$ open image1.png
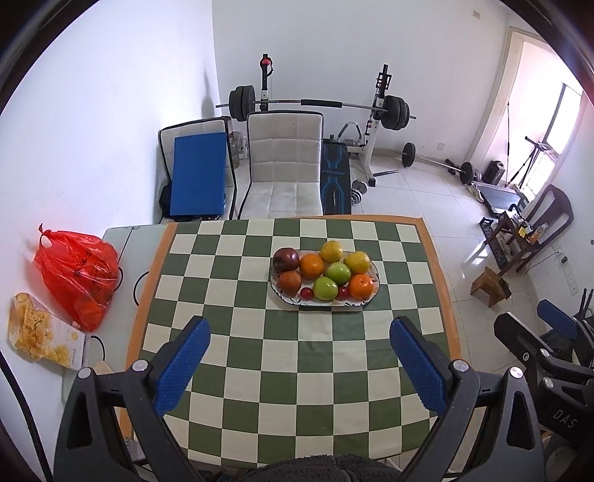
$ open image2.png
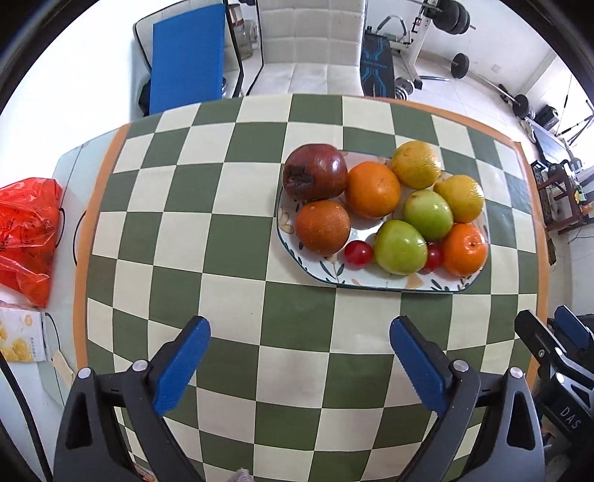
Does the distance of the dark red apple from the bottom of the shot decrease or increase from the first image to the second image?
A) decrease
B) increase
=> B)
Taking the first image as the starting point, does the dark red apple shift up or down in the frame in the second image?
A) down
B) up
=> B)
